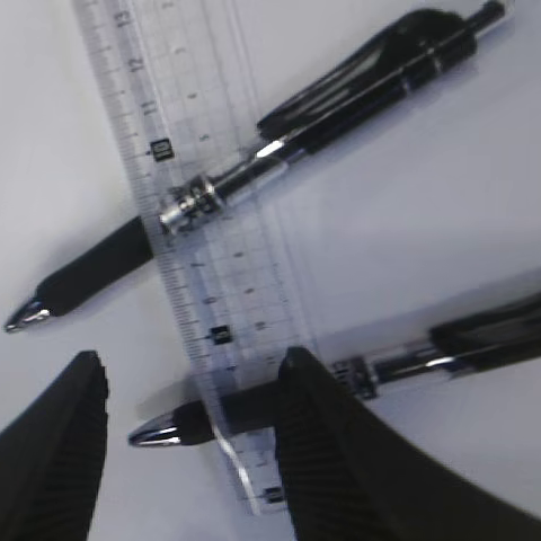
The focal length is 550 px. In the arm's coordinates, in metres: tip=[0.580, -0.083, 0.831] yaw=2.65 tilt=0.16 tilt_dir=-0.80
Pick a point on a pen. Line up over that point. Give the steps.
Pen: pixel (427, 42)
Where the gripper would land: (202, 298)
Offset right in the picture ≈ 0.050 m
Offset up in the picture ≈ 0.066 m
Picture right, in the arm's axes = (cos(yaw), sin(yaw)) = (cos(2.65), sin(2.65)) = (-0.882, 0.472)
Picture up, in the arm's axes = (-sin(yaw), cos(yaw)) = (-0.472, -0.882)
Move = offset right × picture right + offset up × picture up = 0.050 × (-0.882, 0.472) + 0.066 × (-0.472, -0.882) = (-0.075, -0.035) m
Target = tip + move = (0.580, -0.083) + (-0.075, -0.035) = (0.505, -0.118) m
Distance to move = √((-0.075)² + (-0.035)²) = 0.083 m
Lined up already (within 0.02 m)? 0.083 ≥ 0.02, so no
